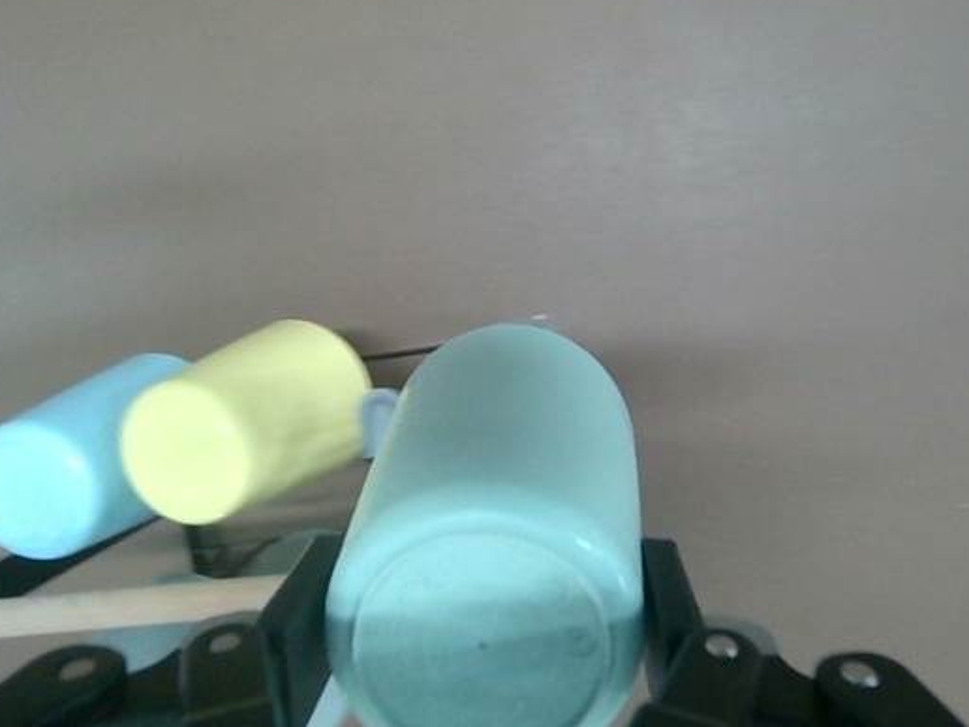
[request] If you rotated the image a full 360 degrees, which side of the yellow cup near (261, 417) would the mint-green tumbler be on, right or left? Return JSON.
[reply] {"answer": "right"}
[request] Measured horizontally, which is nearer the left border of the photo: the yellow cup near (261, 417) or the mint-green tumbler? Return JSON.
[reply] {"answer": "the yellow cup"}
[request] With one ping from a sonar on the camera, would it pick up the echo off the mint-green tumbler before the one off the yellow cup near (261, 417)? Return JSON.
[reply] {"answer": "yes"}
